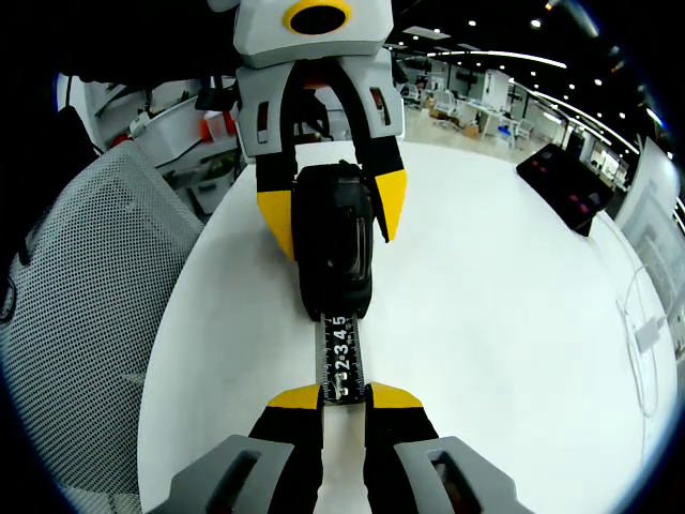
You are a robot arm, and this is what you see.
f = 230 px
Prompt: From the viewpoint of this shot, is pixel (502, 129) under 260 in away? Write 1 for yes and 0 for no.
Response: 1

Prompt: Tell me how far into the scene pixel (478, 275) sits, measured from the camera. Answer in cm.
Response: approx. 18.1 cm

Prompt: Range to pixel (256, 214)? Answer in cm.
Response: approx. 24.5 cm

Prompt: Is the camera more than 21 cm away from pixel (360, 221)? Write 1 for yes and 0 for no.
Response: 0

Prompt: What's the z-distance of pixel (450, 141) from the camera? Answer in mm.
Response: approx. 2375 mm

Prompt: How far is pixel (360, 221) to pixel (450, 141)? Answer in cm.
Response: approx. 313.1 cm

